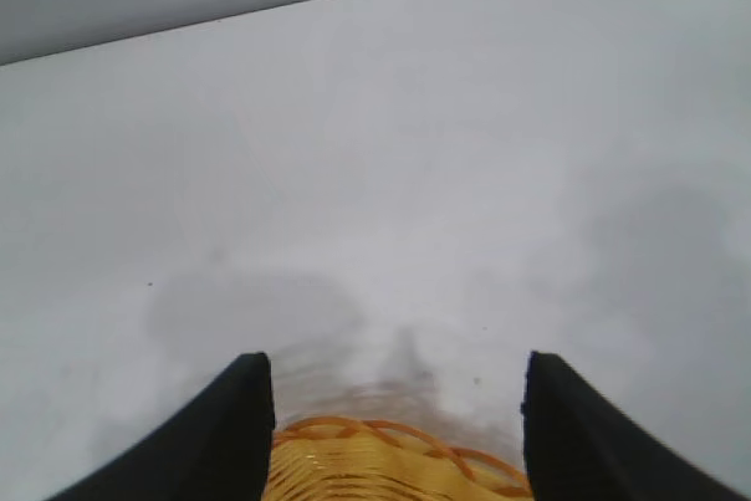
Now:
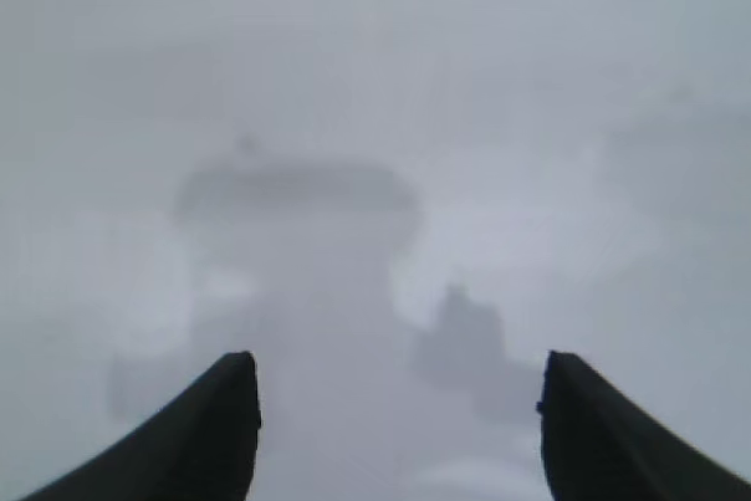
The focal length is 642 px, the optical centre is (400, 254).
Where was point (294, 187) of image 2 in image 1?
out of view
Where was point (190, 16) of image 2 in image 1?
out of view
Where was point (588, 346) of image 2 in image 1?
out of view
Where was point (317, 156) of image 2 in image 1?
out of view
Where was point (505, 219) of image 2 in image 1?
out of view
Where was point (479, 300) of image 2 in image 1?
out of view
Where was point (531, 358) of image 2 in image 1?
out of view
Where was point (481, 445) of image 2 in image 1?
out of view
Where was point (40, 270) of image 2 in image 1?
out of view
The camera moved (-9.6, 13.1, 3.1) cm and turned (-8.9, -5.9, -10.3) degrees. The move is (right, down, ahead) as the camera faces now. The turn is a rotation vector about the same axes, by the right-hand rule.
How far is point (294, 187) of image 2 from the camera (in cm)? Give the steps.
Same point in image 1: out of view, so can't triangulate
Estimated depth ≈ 24.4 cm
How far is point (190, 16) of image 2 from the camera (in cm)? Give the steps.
Same point in image 1: out of view, so can't triangulate
Estimated depth ≈ 24.5 cm
